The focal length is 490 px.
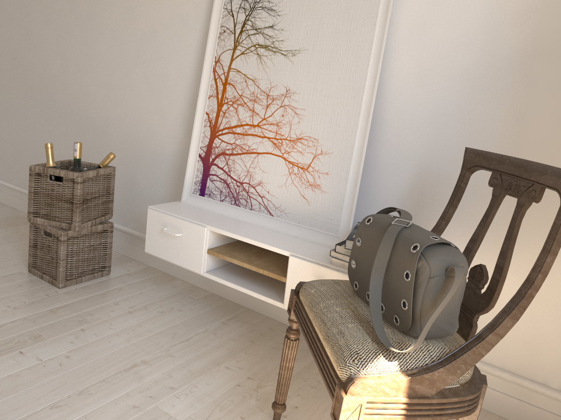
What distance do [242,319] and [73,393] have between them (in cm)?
77

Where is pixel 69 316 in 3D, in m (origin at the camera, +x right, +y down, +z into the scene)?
(-0.86, 0.43, 2.05)

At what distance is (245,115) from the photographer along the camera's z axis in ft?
6.71

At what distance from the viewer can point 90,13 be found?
8.89ft

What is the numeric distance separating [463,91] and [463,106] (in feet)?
0.17

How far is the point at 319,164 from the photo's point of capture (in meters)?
1.86

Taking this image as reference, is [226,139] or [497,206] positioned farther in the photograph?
[226,139]

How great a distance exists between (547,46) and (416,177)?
0.59 metres

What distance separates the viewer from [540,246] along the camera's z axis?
1.58 metres

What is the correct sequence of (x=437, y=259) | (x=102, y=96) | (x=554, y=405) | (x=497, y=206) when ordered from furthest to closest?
(x=102, y=96) → (x=554, y=405) → (x=497, y=206) → (x=437, y=259)

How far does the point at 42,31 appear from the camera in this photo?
9.86 ft

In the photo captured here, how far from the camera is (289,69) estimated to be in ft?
6.29

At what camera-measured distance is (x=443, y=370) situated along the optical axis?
105cm

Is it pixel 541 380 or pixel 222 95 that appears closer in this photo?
pixel 541 380

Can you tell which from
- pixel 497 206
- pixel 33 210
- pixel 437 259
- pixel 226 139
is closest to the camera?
pixel 437 259

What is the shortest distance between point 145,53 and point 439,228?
70.6 inches

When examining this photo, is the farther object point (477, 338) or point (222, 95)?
point (222, 95)

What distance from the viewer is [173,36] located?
2.37m

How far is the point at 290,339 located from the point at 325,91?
91cm

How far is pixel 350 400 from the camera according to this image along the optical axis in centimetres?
100

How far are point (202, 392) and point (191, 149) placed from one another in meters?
1.03

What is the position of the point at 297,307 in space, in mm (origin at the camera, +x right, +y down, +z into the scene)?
(48, 273, 1417)

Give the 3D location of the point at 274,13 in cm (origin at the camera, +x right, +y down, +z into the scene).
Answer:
(-2, -81, 195)
